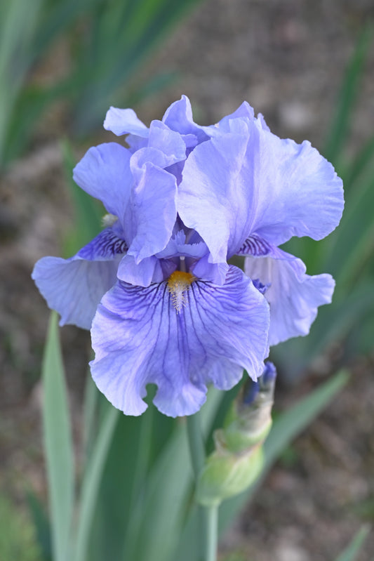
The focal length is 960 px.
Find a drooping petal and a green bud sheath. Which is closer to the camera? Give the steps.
Drooping petal: at (177, 342), depth ~ 36.2 cm
Green bud sheath: at (238, 443), depth ~ 41.2 cm
Compare the depths: 36.2 < 41.2
Answer: drooping petal
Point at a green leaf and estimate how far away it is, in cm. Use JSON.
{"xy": [287, 436], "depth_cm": 54.5}
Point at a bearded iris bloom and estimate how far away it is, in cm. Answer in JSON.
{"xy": [190, 251], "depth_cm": 37.3}
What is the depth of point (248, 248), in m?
0.387
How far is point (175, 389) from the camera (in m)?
0.365
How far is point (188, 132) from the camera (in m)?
0.379
